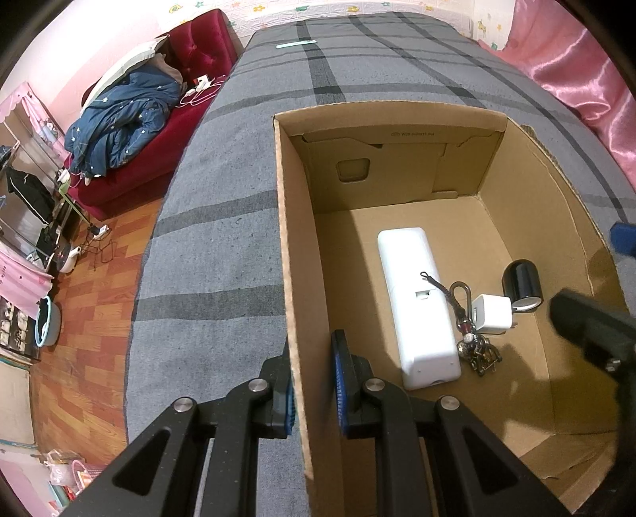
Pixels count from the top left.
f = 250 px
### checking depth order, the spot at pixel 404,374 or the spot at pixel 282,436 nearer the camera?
the spot at pixel 282,436

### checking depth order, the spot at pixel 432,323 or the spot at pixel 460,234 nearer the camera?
the spot at pixel 432,323

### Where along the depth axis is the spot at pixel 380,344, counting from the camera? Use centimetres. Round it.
approximately 18 cm

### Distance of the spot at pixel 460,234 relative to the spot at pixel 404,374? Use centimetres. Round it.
approximately 15 cm

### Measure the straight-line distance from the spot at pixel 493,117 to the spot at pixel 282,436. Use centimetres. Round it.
approximately 27 cm

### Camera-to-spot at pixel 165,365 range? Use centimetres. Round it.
approximately 19 cm

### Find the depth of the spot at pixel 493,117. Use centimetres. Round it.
approximately 14 cm

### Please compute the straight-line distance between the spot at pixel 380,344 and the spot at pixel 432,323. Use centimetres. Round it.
approximately 4 cm

